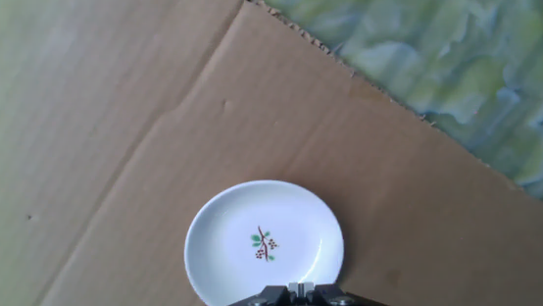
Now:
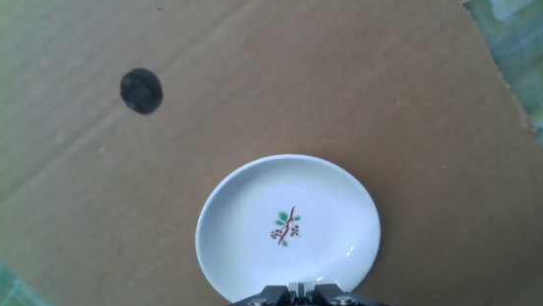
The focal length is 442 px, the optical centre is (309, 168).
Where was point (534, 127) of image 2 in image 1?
[521, 186]
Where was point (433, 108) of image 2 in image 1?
[437, 200]
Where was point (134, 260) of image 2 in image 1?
out of view
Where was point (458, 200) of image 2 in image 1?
[481, 257]
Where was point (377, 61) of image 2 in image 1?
[383, 184]
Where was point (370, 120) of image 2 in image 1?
[392, 225]
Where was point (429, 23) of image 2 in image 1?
[412, 146]
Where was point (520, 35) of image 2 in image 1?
[484, 127]
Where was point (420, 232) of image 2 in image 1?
[461, 290]
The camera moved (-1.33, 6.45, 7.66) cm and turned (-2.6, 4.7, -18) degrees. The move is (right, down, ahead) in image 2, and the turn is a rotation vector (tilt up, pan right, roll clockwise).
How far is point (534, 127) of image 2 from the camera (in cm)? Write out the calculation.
Same point in image 1: (521, 186)
Lens distortion: small
Corrected for the turn = (521, 186) rotated by (2.6, -4.7, 18) degrees = (466, 223)
Disparity in y = 223 - 127 = 96 px
Pixels from centre = 223 - 168 = 55 px
Depth = (focal length * move down - pixels from centre * move ahead) / disparity = (442 * 6.45 - 55 * 7.66) / 96 = (2850.9 - 421.3) / 96 = 2429.6 / 96 = 25.3 cm
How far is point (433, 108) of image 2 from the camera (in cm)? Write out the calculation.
Same point in image 1: (437, 200)
Lens distortion: small
Corrected for the turn = (437, 200) rotated by (2.6, -4.7, 18) degrees = (386, 211)
Disparity in y = 211 - 108 = 103 px
Pixels from centre = 211 - 168 = 43 px
Depth = (focal length * move down - pixels from centre * move ahead) / disparity = (442 * 6.45 - 43 * 7.66) / 103 = (2850.9 - 329.38) / 103 = 2521.52 / 103 = 24.5 cm
